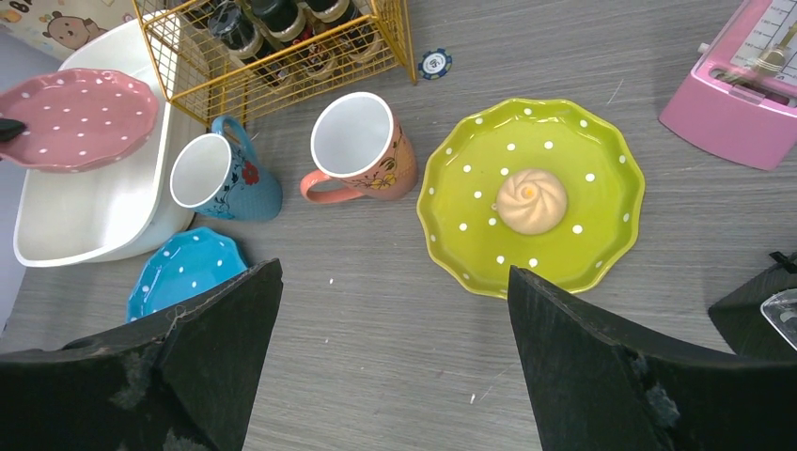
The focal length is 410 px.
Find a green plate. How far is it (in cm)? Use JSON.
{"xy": [546, 135], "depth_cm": 38.6}
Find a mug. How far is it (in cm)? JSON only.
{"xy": [223, 185], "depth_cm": 39.6}
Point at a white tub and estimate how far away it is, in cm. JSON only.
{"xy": [101, 215], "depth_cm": 62.0}
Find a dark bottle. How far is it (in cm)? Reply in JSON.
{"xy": [320, 58], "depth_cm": 43.9}
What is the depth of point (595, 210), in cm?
35.2
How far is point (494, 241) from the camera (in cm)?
37.8
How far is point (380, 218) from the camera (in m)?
0.440
